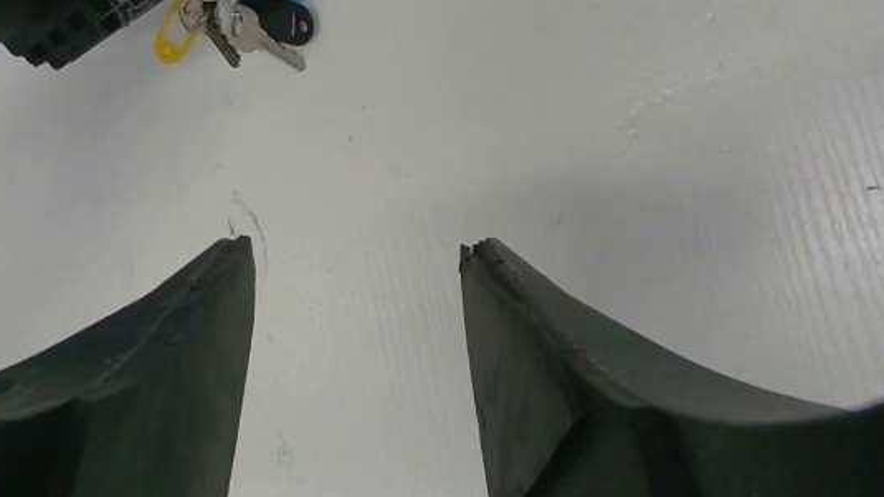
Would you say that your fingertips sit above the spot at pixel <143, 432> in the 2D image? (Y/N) Y
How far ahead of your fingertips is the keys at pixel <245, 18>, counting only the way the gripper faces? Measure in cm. 22.4 centimetres
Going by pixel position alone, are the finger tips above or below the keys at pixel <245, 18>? below
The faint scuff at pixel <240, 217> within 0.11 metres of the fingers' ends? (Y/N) N
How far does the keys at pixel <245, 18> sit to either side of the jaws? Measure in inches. left by 2.5 inches
